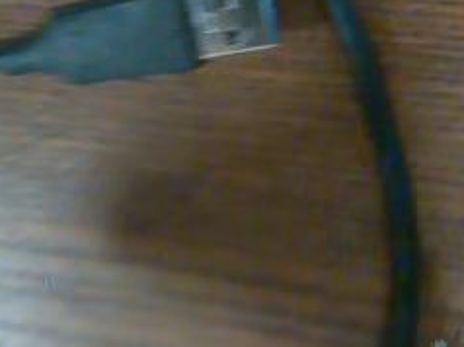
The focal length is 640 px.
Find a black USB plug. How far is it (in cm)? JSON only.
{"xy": [139, 36], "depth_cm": 10.7}
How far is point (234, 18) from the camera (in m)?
0.105
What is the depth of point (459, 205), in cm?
10.2
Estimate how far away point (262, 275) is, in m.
0.112
